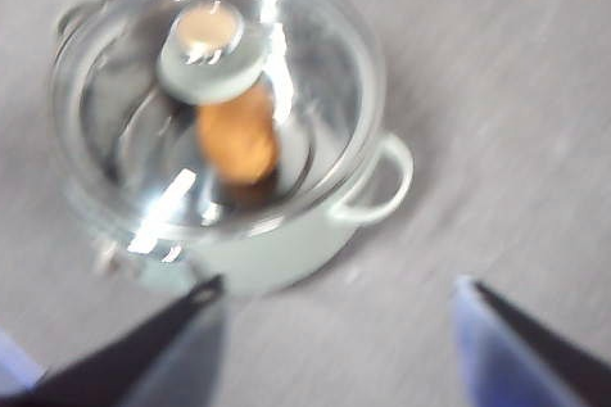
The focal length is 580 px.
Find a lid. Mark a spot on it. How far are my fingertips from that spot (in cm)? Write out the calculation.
Where the fingertips would meet: at (343, 288), depth ≈ 13.4 cm
Lid: at (144, 181), depth ≈ 48.6 cm
Forward = object depth - fingertip depth = 48.6 - 13.4 = 35.2 cm
Right of the fingertips ≈ -16.7 cm
Down from the fingertips ≈ -2.2 cm
Total distance = √(forward² + right² + down²) = √(35.2² + (-16.7)² + (-2.2)²) = 39.0 cm
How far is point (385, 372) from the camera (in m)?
0.46
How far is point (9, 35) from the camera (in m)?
0.60
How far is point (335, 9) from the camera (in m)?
0.45
